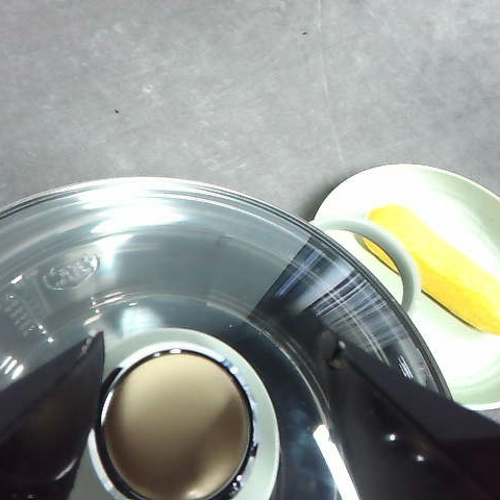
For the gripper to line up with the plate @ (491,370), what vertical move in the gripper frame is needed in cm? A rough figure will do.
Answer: 14 centimeters down
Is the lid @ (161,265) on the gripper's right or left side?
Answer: Left
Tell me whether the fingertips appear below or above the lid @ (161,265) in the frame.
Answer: Below
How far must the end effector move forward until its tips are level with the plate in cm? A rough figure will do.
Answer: 19 centimeters
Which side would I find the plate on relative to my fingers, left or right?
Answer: Right
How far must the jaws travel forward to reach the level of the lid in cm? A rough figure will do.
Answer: 10 centimeters
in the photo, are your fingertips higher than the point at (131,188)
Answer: No
